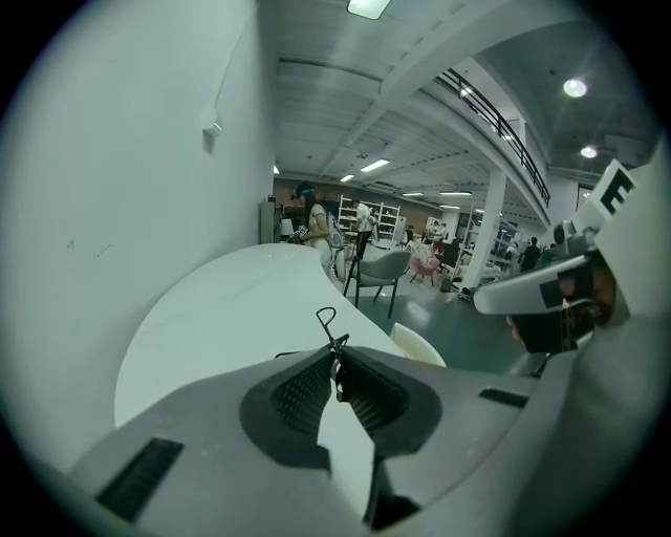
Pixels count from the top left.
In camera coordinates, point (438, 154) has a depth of 256.8 cm.
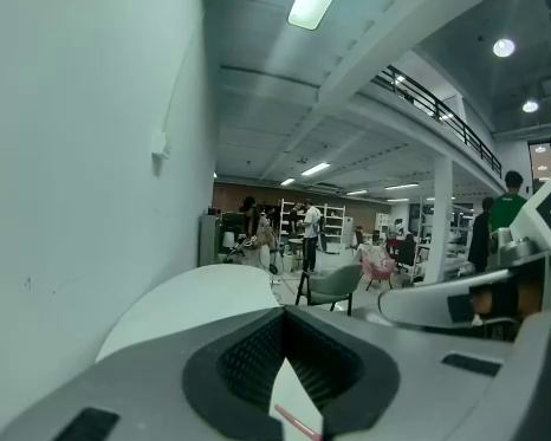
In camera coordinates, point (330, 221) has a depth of 508.3 cm.
